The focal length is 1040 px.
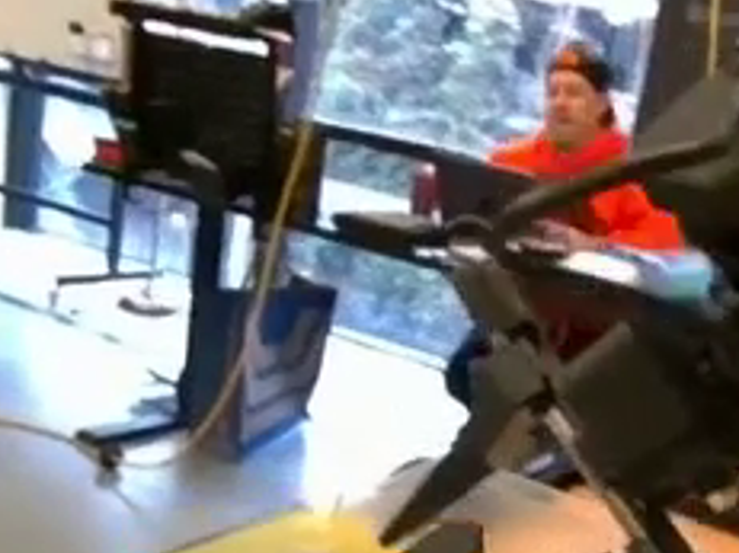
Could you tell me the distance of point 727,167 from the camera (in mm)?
326

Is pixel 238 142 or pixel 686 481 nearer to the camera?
pixel 686 481

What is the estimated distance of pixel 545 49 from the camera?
370.2 cm

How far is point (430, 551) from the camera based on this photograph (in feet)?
0.31

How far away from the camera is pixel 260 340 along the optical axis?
10.193 ft

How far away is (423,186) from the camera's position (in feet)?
9.29

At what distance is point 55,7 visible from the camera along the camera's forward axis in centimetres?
414.1

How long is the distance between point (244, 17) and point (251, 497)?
4.006 ft

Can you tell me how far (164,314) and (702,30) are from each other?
230.2 centimetres

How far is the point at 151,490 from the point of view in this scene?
2795 mm

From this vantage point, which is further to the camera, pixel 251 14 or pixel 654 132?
pixel 251 14

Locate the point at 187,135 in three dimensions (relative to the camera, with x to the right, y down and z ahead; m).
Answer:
(-0.411, -0.323, 2.625)

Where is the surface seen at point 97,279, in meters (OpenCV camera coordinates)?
(-1.059, 0.029, 4.470)

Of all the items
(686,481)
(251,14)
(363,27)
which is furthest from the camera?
(363,27)

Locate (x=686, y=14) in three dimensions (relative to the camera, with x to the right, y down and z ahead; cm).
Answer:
(105.4, -87.6, 342.2)

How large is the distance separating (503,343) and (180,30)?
2.37 m

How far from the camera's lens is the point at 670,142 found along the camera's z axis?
0.34 metres

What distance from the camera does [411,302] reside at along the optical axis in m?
3.84

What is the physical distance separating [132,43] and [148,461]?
110.4 cm

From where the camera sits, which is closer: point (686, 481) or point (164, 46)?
point (686, 481)

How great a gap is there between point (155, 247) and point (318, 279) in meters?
1.46

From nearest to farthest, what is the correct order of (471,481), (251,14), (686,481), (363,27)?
(686,481)
(471,481)
(251,14)
(363,27)

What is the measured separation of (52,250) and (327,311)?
6.315ft
